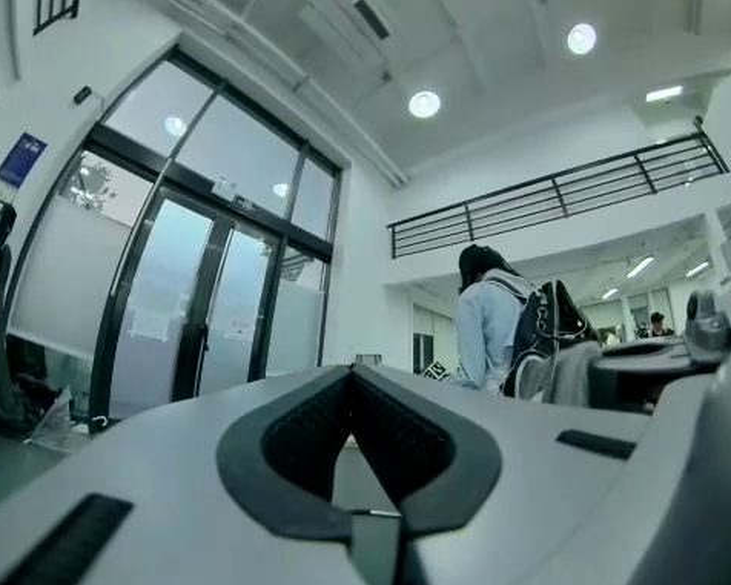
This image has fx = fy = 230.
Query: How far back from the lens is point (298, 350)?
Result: Roughly 3.11 m
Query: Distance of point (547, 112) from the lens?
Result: Roughly 3.31 m
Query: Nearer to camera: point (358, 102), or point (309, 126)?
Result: Point (309, 126)
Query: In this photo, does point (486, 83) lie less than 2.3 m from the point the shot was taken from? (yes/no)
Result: No
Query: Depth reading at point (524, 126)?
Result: Roughly 3.54 m
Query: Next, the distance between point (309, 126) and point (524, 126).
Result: Roughly 4.30 m
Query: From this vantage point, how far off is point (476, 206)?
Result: Roughly 3.92 m
